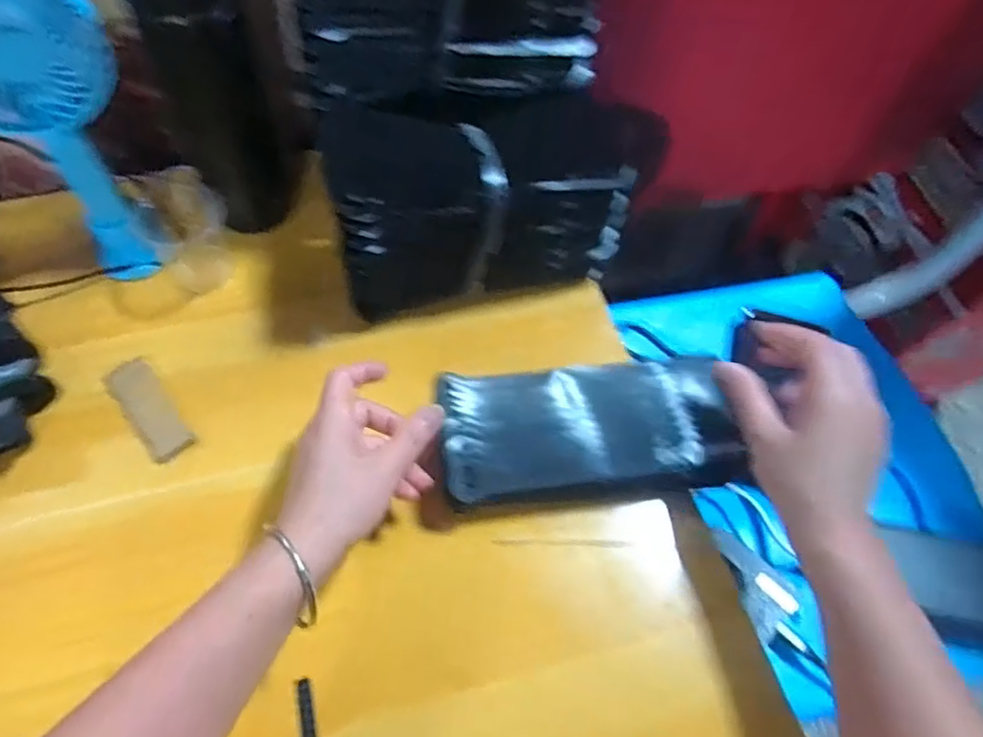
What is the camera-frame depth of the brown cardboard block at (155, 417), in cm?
44.1
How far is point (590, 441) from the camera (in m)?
0.402
